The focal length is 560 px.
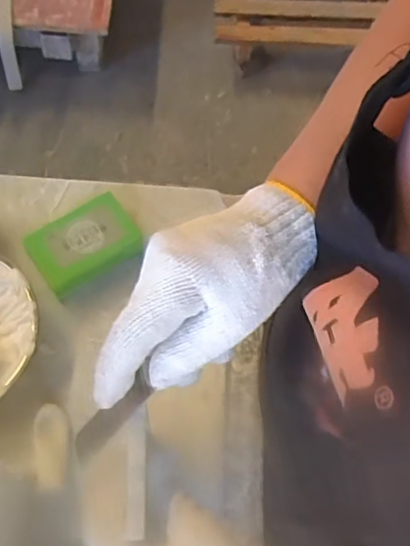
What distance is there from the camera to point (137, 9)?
5.438ft

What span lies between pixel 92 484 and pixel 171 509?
0.159 feet

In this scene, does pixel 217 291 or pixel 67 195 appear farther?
pixel 67 195

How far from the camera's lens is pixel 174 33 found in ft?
5.349

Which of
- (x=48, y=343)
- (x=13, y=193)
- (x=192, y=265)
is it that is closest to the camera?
(x=192, y=265)

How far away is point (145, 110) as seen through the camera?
5.809ft

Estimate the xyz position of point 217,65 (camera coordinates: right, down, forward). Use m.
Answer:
(0.030, -0.614, 1.683)

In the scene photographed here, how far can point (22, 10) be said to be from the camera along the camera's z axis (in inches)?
60.27

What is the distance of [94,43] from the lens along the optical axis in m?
1.608

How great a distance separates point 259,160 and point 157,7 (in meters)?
0.542

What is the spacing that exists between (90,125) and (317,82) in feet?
2.348

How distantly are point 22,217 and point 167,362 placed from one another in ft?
0.985

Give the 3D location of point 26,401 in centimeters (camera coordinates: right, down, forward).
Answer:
(-15.6, 11.2, 47.3)

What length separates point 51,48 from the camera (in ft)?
5.144

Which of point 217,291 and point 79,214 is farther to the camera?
point 79,214

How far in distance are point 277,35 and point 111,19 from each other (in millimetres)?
496

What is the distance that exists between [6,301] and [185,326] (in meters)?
0.225

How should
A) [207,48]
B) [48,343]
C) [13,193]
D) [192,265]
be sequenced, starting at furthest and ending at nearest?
1. [207,48]
2. [13,193]
3. [48,343]
4. [192,265]

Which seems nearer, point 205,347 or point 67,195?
point 205,347

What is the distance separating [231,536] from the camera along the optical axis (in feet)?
1.045

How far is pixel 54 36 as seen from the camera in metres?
1.533

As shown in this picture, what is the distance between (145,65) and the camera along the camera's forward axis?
5.617 feet

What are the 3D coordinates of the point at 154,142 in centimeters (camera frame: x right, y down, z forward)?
(-15.7, -39.3, 169.6)
